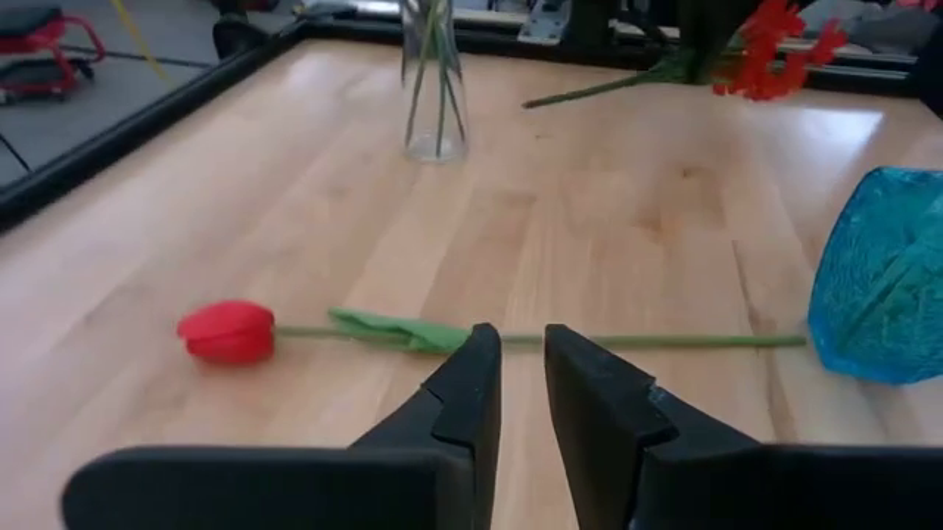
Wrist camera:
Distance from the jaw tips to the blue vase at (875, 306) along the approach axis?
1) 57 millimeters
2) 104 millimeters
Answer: 2)
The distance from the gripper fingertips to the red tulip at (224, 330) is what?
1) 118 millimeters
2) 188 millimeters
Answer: 2)
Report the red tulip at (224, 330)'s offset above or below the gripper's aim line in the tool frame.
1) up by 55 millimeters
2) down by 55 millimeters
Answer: 2)
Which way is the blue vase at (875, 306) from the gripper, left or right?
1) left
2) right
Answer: 2)
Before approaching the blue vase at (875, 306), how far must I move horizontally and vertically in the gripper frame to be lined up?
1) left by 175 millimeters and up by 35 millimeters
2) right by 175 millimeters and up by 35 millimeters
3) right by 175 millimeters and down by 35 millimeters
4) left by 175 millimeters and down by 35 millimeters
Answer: 3)
